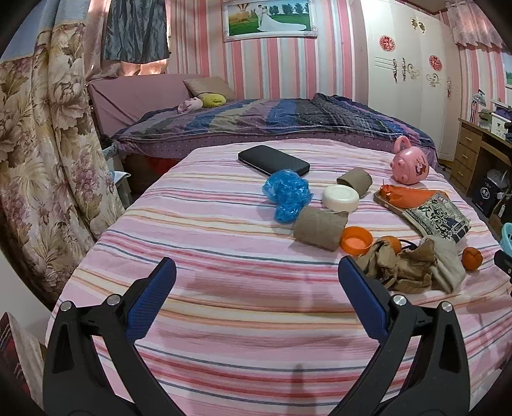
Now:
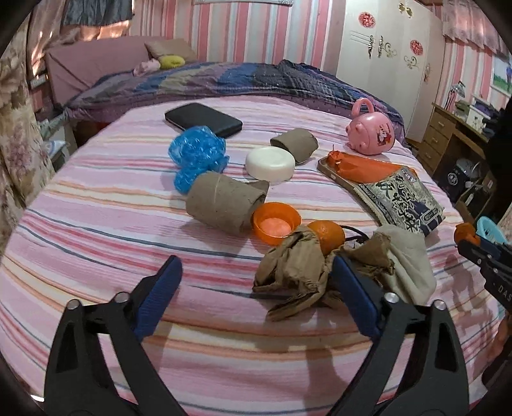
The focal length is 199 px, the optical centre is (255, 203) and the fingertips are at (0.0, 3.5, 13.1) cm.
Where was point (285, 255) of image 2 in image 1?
[374, 256]
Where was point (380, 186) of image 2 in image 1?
[420, 209]
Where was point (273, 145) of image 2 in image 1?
[339, 183]
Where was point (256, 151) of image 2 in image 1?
[329, 189]
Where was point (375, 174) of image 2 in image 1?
[416, 200]
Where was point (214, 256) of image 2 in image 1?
[319, 265]
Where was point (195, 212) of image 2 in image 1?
[301, 236]
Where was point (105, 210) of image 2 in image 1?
[213, 236]
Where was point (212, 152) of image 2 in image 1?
[303, 191]
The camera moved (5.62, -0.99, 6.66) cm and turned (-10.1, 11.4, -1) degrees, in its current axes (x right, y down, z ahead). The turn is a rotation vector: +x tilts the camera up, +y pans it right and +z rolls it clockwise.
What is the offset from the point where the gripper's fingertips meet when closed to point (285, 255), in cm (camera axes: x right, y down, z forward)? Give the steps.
Same point in image 1: (374, 256)
Lens distortion: too large to triangulate
Depth: about 10.8 cm
Right of the camera = (x - centre x) * depth / focal length = (285 - 255) * 10.8 / 199 = 1.6 cm
Down from the camera = (y - centre y) * depth / focal length = (255 - 203) * 10.8 / 199 = 2.8 cm
From the fingertips = (right, down, depth) - fingertips = (1.6, 2.8, 10.8) - (0.0, 3.5, 13.1) = (1.6, -0.7, -2.3) cm
If I closed now, would that point be between the fingertips? maybe
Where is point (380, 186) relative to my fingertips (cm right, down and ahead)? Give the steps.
Same point in image 1: (420, 209)
Lens distortion: too large to triangulate
Depth: about 19.3 cm
Right of the camera: about 14.2 cm
Down from the camera: about -2.0 cm
From the fingertips = (right, down, depth) - fingertips = (14.2, -2.0, 19.3) - (0.0, 3.5, 13.1) = (14.2, -5.5, 6.2) cm
If I closed now, would that point be between the fingertips? no
